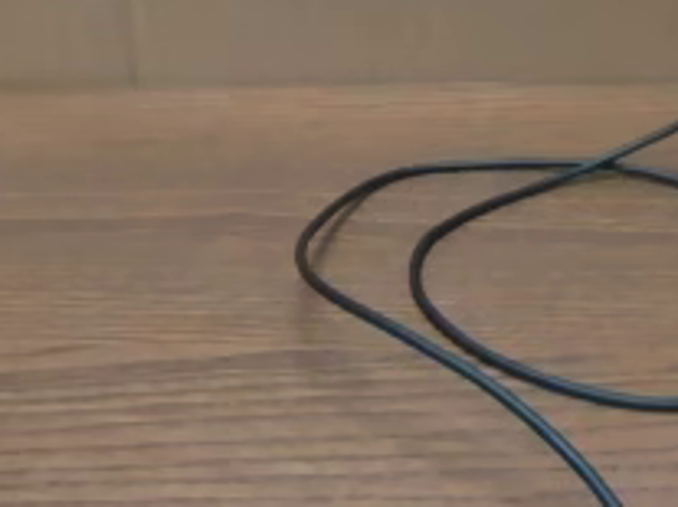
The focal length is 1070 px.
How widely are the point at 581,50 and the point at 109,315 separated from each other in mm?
323

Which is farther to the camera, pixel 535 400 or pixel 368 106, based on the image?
pixel 368 106

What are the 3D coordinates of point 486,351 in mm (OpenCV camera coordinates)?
(55, 36, 410)

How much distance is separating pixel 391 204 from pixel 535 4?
172mm

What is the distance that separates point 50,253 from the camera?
48.3 centimetres

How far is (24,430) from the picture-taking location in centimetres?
38.4

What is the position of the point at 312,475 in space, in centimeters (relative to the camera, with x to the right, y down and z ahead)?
(-0.9, 7.2, 36.0)

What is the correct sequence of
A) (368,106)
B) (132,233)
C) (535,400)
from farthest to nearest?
(368,106) > (132,233) > (535,400)

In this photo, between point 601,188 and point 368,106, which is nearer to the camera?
point 601,188

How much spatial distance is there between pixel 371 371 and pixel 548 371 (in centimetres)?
6.5

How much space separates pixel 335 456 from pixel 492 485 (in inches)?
2.08

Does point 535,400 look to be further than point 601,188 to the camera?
No

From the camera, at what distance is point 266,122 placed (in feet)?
1.93

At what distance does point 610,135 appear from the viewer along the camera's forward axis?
0.56 m

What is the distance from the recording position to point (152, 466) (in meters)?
0.37

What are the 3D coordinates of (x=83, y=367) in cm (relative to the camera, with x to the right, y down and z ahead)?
(-9.7, 4.3, 41.1)

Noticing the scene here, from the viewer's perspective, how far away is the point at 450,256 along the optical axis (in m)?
0.47

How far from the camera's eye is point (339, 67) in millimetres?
626

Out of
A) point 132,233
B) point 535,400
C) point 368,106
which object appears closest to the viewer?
point 535,400

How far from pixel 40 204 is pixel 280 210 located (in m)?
0.12

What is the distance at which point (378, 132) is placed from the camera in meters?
0.57

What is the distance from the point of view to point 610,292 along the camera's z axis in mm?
439

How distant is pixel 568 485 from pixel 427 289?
0.12 meters
